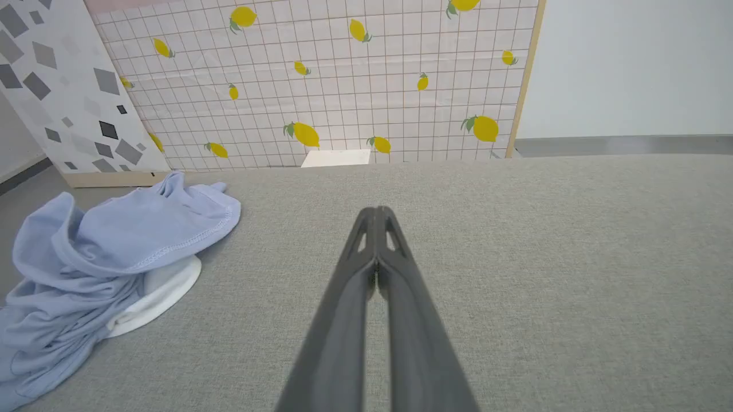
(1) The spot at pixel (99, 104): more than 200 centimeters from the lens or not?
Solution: nope
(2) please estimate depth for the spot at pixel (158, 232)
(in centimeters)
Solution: 24.5 centimeters
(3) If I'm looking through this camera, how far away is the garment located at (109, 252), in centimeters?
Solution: 22.0 centimeters
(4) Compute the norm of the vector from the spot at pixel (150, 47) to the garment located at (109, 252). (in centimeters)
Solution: 82.8 centimeters
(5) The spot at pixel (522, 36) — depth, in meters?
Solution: 0.693 meters
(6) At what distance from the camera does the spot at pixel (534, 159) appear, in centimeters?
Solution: 42.2 centimeters
